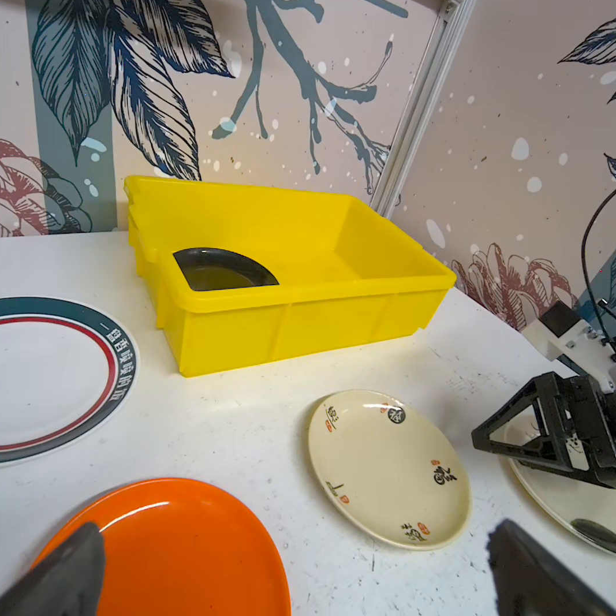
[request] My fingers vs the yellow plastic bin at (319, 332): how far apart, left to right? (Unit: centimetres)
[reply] right by 3.2
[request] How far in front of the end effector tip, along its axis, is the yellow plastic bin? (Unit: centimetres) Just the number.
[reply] 32.1
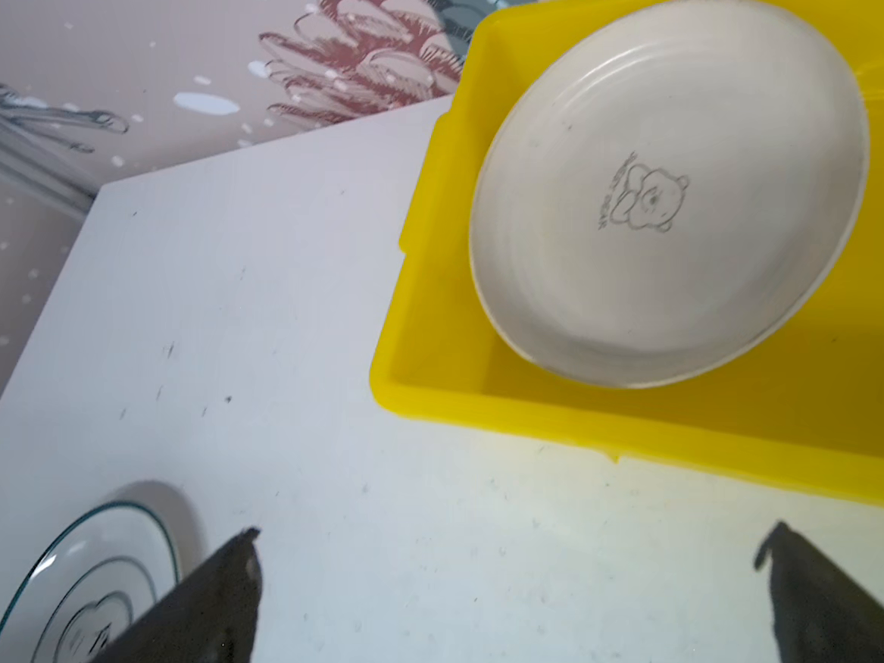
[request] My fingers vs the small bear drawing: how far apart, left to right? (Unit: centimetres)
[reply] right by 8.0
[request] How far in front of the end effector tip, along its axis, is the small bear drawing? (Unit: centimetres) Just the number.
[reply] 19.0
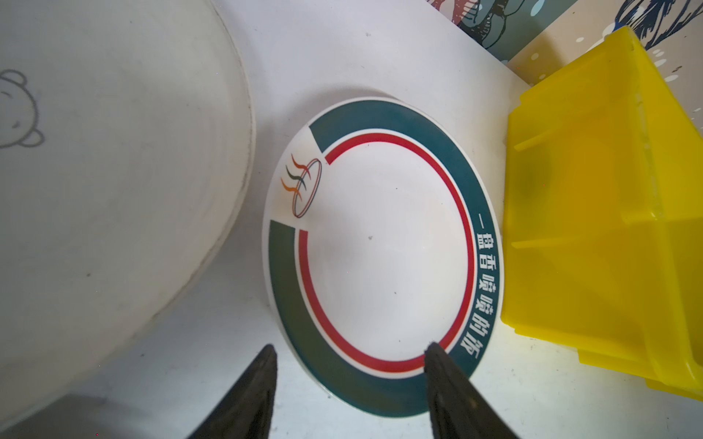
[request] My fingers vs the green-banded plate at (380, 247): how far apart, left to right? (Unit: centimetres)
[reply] right by 2.2
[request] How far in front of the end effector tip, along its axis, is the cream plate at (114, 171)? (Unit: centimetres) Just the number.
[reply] 4.4
